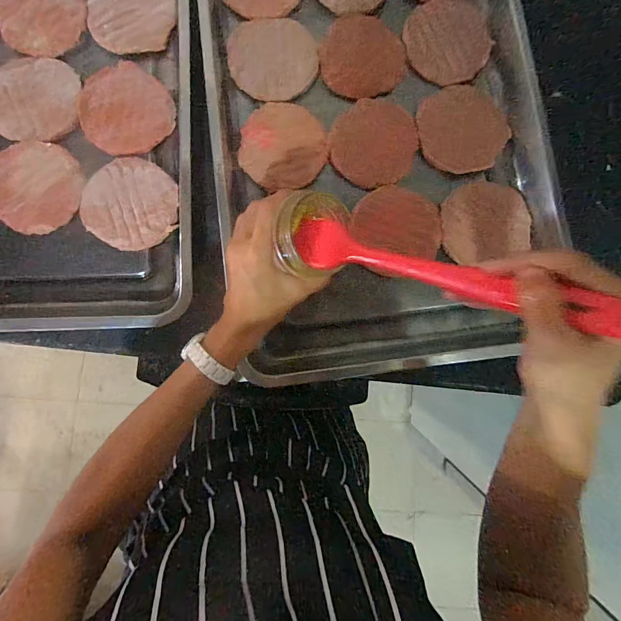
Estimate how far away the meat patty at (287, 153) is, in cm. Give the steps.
Opposite edges: (238, 150), (328, 149)
Actual span ≈ 11.2 cm
Apparent span = √((328 − 238)² + (150 − 149)²) = 90 px
Focal length ≈ 360 px
Distance from the camera = focal length × actual span ÷ apparent span = 360 × 11.2 ÷ 90 = 44.8 cm
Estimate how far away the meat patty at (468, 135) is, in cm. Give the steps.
Opposite edges: (417, 132), (511, 132)
Actual span ≈ 12.1 cm
Apparent span = 511 − 417 = 94 px
Distance from the camera = focal length × actual span ÷ apparent span = 360 × 12.1 ÷ 94 = 46.3 cm
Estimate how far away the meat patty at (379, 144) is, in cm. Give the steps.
Opposite edges: (371, 99), (371, 190)
Actual span ≈ 11.5 cm
Apparent span = 190 − 99 = 91 px
Distance from the camera = focal length × actual span ÷ apparent span = 360 × 11.5 ÷ 91 = 45.5 cm
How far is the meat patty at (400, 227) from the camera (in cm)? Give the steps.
Opposite edges: (349, 223), (440, 223)
Actual span ≈ 11.1 cm
Apparent span = 440 − 349 = 91 px
Distance from the camera = focal length × actual span ÷ apparent span = 360 × 11.1 ÷ 91 = 43.9 cm
